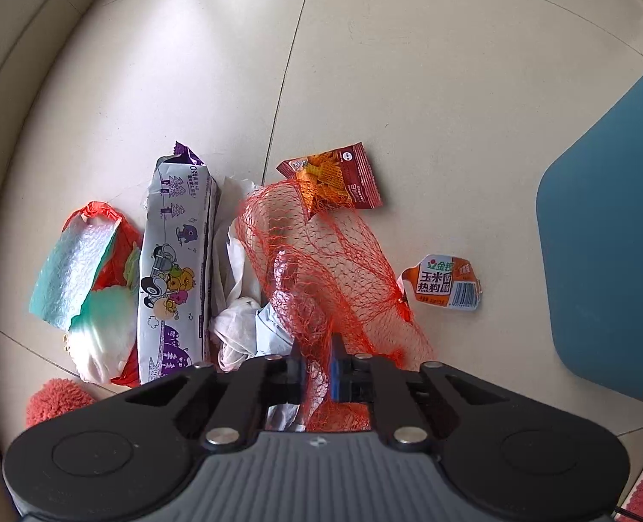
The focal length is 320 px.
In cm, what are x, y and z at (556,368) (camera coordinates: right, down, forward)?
(20.4, 9.2, 21.0)

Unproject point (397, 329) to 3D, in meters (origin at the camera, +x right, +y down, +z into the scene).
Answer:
(0.053, 0.048, 0.216)

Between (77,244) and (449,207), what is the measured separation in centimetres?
32.8

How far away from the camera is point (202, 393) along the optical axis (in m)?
0.079

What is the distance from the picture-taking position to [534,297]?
219 millimetres

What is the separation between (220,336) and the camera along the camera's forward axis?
0.185 m

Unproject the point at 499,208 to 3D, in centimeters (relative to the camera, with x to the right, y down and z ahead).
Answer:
(14.6, -4.3, 23.0)

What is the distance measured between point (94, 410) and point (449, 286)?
21.3cm

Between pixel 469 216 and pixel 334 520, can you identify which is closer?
pixel 334 520

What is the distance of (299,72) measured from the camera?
26.2cm

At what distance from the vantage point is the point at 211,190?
20.4cm

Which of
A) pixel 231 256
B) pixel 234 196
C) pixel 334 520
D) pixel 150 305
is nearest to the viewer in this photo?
pixel 334 520

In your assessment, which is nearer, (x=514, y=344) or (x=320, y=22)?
(x=514, y=344)

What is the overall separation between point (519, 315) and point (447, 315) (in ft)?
0.211

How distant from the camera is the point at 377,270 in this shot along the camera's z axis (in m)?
0.210

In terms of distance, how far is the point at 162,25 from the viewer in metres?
0.298

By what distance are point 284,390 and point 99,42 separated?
55.7 cm

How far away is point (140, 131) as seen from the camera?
0.270m

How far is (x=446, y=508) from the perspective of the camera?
38 millimetres

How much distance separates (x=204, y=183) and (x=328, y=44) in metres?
0.197

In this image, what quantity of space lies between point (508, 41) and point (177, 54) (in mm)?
380

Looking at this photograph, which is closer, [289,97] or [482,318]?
[482,318]

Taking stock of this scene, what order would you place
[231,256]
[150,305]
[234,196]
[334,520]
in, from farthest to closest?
[234,196]
[231,256]
[150,305]
[334,520]
